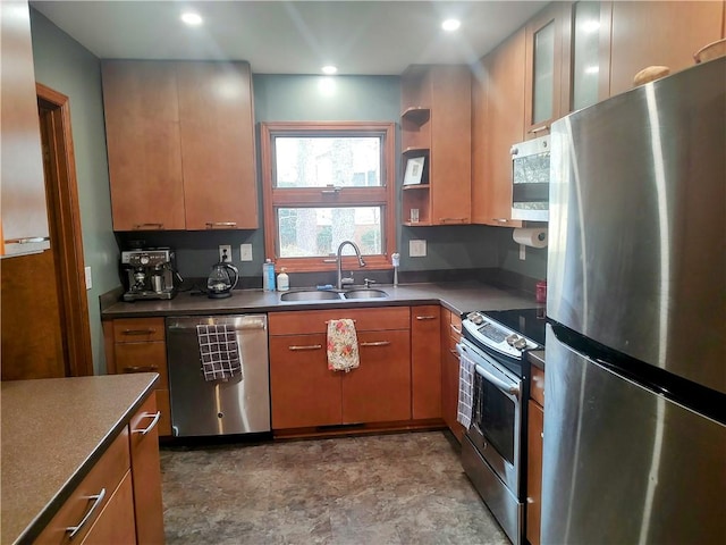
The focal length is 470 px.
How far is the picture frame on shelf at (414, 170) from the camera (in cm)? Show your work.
Opposite edges: (414, 157), (414, 185)
True size ~ 19.8 cm
Size in the image = 185 - 157 = 28 px
Depth = focal length * true size / size in the image = 470 * 19.8 / 28 = 332.4 cm
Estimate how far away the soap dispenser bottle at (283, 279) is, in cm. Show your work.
Opposite edges: (282, 267), (283, 291)
True size ~ 17.5 cm
Size in the image = sqrt((283 - 282)**2 + (291 - 267)**2) = 24 px
Depth = focal length * true size / size in the image = 470 * 17.5 / 24 = 342.7 cm
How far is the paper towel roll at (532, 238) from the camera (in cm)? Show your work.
Opposite edges: (512, 237), (547, 237)
True size ~ 17.8 cm
Size in the image = 547 - 512 = 35 px
Depth = focal length * true size / size in the image = 470 * 17.8 / 35 = 239.0 cm
